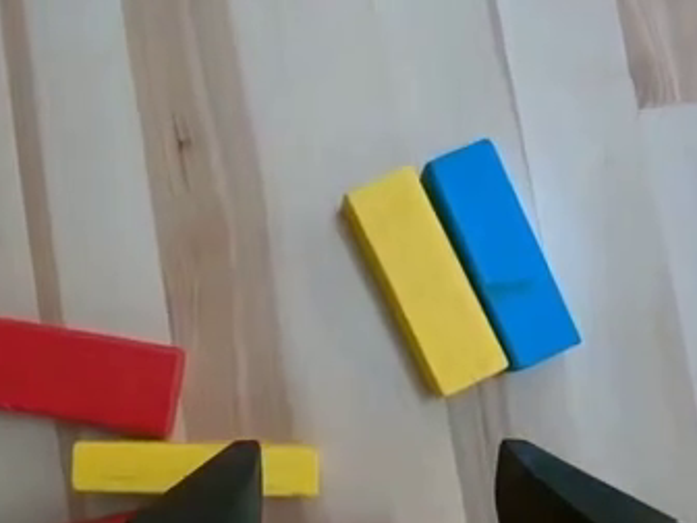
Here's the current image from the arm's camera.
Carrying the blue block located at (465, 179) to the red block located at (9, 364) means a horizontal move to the left in the frame.
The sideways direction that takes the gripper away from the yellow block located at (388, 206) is left.
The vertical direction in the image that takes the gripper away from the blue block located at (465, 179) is down.
